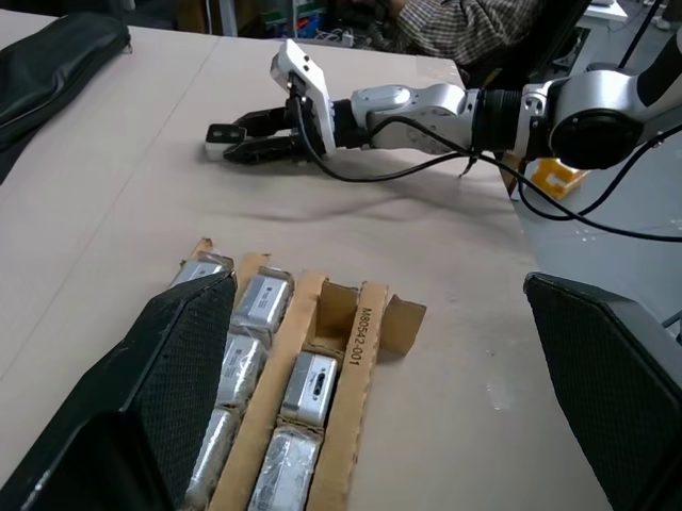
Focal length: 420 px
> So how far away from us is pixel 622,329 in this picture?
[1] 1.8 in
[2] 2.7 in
[2] 2.7 in
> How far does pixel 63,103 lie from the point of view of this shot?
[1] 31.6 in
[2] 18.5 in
[2] 18.5 in
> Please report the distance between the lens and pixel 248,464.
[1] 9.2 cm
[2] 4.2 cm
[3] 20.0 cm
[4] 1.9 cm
[3] 20.0 cm
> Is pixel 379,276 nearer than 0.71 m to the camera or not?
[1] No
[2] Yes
[2] Yes
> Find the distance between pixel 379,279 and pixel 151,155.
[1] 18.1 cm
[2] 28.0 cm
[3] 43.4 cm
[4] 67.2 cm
[2] 28.0 cm
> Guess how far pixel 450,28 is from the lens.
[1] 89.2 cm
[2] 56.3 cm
[1] 89.2 cm
